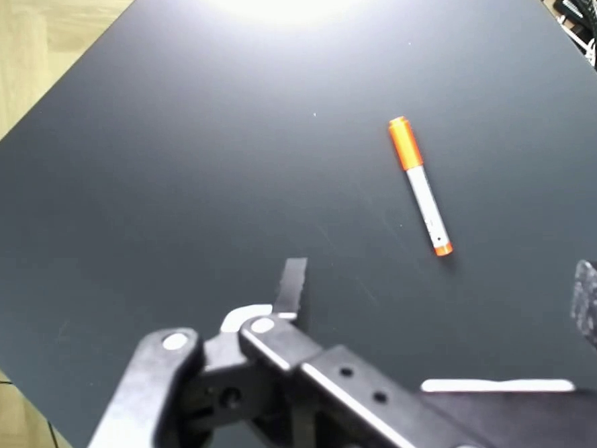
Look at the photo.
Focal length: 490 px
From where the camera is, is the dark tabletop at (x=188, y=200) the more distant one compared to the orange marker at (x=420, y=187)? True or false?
true
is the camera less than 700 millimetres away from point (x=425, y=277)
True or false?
true
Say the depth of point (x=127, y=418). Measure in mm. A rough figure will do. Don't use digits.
ninety millimetres
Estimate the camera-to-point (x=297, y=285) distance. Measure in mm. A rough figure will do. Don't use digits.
one hundred forty-three millimetres
